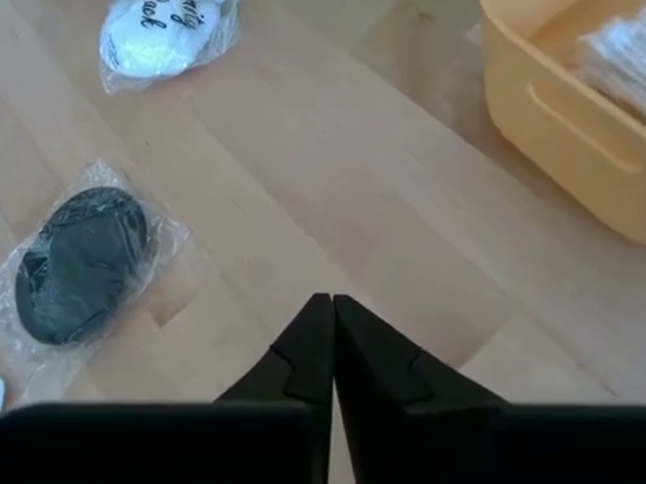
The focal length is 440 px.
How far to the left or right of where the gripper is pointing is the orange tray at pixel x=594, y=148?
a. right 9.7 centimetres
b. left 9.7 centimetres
a.
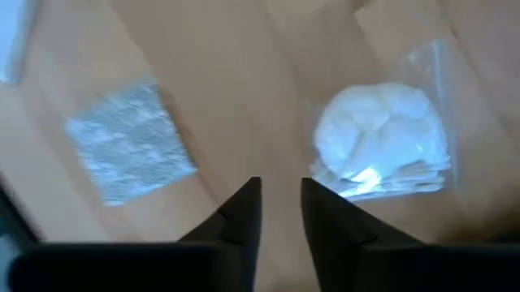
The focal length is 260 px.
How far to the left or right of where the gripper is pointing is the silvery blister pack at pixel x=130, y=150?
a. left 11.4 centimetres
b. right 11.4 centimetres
a.
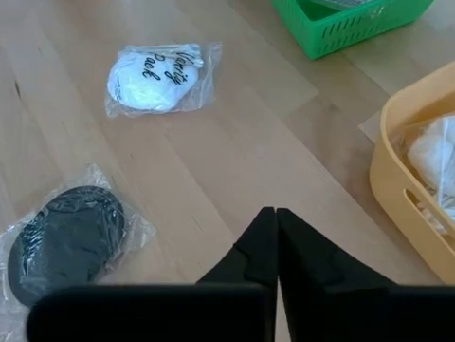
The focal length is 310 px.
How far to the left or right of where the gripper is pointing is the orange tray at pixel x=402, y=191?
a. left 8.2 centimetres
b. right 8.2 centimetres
b.
